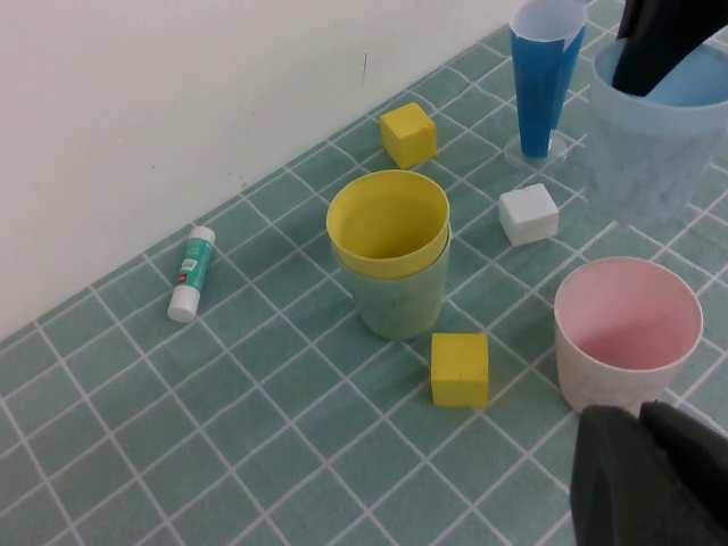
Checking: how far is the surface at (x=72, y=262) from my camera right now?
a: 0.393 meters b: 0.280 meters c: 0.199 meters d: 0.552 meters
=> d
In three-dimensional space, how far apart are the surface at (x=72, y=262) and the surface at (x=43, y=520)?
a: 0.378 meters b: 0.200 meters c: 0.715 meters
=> b
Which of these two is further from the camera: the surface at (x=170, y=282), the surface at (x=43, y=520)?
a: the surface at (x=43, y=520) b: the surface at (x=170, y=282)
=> b
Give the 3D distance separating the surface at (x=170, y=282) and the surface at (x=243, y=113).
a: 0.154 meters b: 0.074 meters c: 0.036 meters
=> a
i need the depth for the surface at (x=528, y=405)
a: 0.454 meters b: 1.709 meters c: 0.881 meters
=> a
